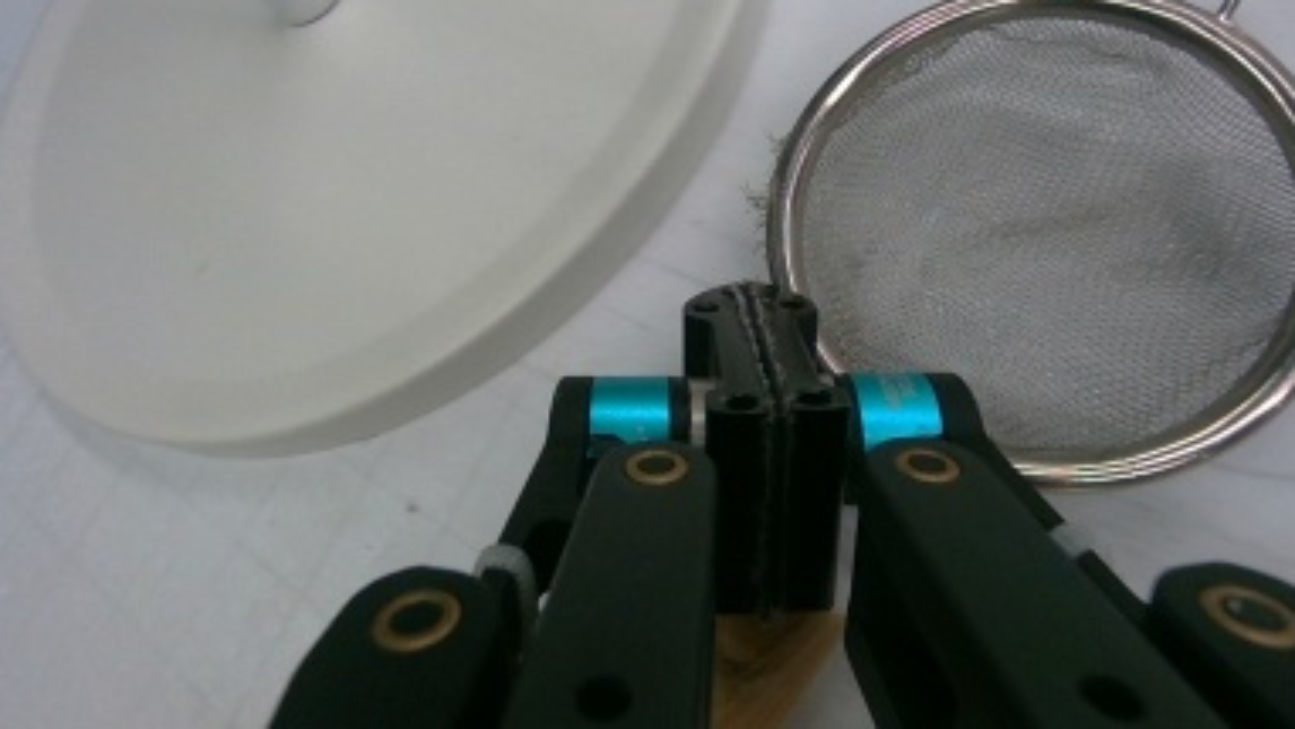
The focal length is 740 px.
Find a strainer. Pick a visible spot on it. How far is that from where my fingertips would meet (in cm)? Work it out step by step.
Where the fingertips would meet: at (725, 364), depth ≈ 11.2 cm
Strainer: at (1059, 208), depth ≈ 10.8 cm
Forward = object depth − fingertip depth = 10.8 − 11.2 = -0.4 cm
Right of the fingertips ≈ 4.9 cm
Down from the fingertips ≈ -2.3 cm
Distance = √(forward² + right² + down²) = √((-0.4)² + 4.9² + (-2.3)²) = 5.4 cm
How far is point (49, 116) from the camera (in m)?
0.19
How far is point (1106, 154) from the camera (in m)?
0.11
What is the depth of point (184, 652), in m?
0.13
